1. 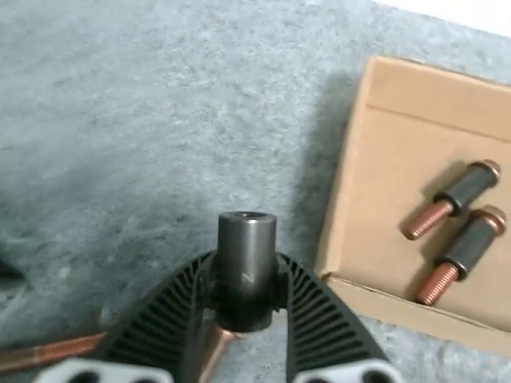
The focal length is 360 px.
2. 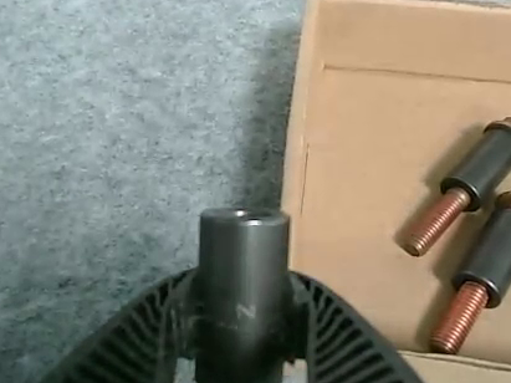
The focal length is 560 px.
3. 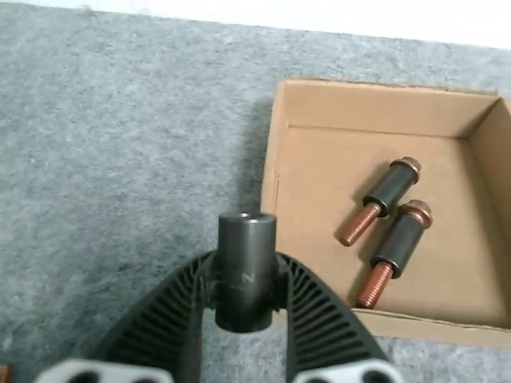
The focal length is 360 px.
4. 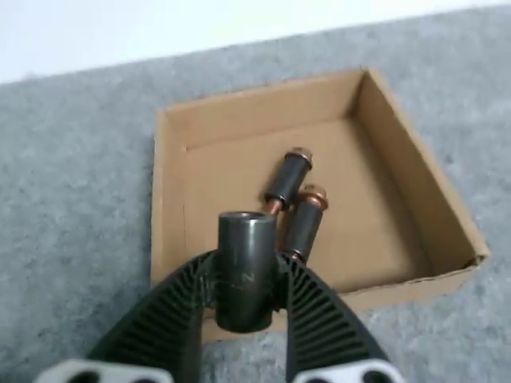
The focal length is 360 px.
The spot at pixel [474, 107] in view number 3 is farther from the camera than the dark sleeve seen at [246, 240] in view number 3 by 13.7 cm.
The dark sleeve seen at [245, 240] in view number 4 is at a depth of 11.2 cm.
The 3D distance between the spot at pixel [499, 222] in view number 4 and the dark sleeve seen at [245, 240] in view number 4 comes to 17.9 cm.
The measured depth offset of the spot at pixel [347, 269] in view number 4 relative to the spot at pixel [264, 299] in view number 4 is 9.0 cm.
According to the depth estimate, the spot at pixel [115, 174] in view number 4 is 27.8 cm from the camera.
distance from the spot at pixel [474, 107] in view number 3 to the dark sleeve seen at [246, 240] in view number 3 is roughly 21.5 cm
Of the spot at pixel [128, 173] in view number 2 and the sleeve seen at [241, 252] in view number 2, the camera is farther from the spot at pixel [128, 173] in view number 2.
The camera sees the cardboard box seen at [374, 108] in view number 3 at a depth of 25.6 cm.
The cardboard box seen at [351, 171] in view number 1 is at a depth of 18.1 cm.
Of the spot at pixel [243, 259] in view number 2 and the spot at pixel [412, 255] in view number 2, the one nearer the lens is the spot at pixel [243, 259] in view number 2.
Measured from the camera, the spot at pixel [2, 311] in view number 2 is 20.5 cm away.
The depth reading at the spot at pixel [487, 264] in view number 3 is 21.0 cm.
